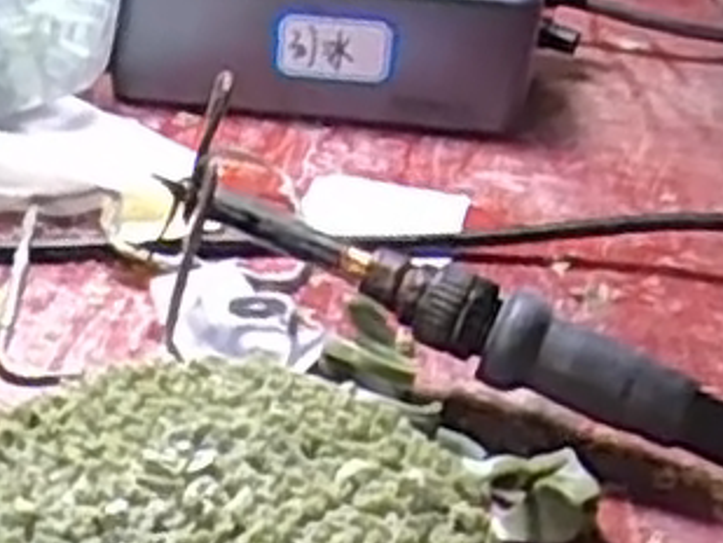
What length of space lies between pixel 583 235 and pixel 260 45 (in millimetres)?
115

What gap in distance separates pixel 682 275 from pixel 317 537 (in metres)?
0.188

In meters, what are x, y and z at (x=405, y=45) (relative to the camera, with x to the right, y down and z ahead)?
(0.013, -0.069, 0.422)

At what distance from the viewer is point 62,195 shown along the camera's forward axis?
37.9 centimetres

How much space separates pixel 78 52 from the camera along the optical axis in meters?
0.394

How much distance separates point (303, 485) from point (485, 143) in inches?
8.35

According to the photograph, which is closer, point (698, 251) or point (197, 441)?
point (197, 441)

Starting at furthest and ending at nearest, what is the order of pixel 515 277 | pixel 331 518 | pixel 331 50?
1. pixel 331 50
2. pixel 515 277
3. pixel 331 518

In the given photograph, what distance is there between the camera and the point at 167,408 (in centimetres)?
25.4

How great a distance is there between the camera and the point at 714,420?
12.18 inches

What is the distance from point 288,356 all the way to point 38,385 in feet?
0.197

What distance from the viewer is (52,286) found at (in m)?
0.358

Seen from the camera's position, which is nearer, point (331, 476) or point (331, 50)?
point (331, 476)

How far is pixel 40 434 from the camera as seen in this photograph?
24.8cm

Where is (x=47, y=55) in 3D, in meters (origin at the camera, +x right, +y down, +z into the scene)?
(-0.089, -0.062, 0.389)

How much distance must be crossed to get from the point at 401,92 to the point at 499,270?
77 millimetres

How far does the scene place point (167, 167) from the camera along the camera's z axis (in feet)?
1.302

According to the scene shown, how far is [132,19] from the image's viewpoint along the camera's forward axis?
0.426 meters

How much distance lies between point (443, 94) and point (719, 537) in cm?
17.3

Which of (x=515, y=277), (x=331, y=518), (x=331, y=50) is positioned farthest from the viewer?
(x=331, y=50)

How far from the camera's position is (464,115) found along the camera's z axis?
43.3 centimetres

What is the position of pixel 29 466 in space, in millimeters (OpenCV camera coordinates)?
(-58, 34, 240)
